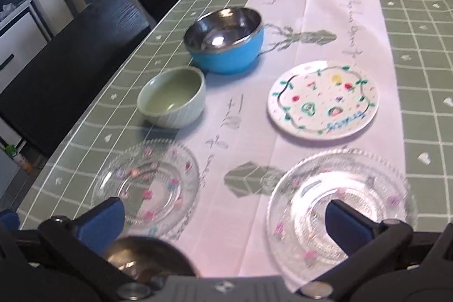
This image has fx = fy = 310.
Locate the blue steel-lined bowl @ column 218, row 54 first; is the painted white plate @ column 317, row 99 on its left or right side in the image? Right
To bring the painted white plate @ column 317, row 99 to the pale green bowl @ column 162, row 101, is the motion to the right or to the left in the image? Left
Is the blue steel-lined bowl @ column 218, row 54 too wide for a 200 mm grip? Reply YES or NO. NO
